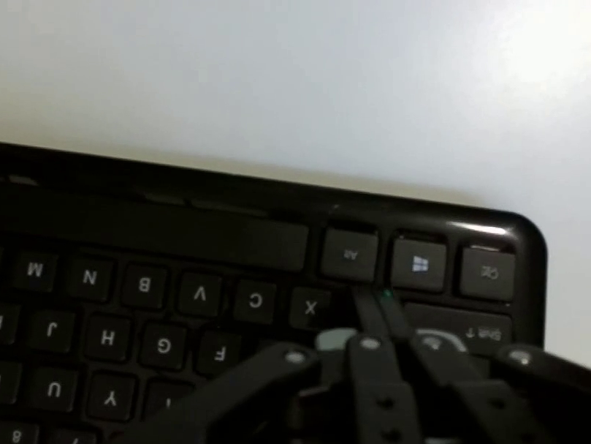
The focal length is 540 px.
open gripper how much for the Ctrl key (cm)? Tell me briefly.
1.9 centimeters or so.
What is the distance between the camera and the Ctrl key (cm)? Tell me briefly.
The camera is 18.2 centimeters from the Ctrl key.
